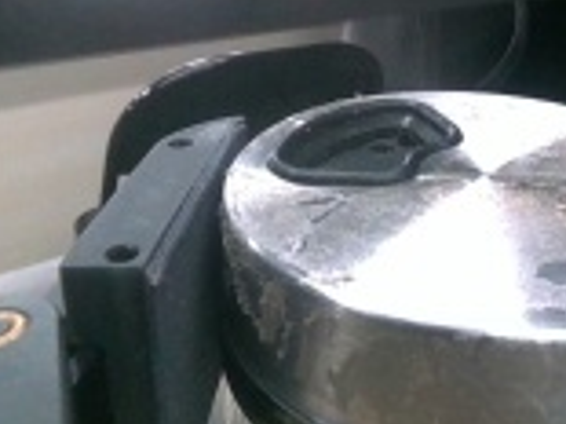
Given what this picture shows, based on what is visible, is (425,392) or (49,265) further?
(49,265)

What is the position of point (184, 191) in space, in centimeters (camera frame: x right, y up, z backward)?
(-1.0, 0.2, -8.6)

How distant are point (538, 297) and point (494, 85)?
160.7 cm

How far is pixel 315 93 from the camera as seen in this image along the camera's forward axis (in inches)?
49.24

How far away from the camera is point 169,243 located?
0.078m

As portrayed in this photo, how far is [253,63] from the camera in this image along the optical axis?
114.2cm

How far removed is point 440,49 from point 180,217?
1675 millimetres

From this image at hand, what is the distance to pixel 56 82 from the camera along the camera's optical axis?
1.607m

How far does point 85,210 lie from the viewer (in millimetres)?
1732

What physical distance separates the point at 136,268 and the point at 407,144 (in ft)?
0.127

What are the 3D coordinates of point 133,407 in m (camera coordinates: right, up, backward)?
(-0.013, -0.018, -0.078)

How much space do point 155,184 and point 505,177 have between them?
0.039 m

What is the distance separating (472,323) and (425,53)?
5.279 feet

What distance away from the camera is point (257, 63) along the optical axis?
1.147 meters

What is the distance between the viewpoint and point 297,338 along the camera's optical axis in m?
0.074

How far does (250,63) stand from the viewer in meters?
1.139

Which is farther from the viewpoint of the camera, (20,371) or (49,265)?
(49,265)

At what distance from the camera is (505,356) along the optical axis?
0.065m

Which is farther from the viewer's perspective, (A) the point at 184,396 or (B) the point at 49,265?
(B) the point at 49,265

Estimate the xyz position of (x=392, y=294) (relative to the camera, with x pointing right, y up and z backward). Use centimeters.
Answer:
(1.0, -0.7, -7.0)
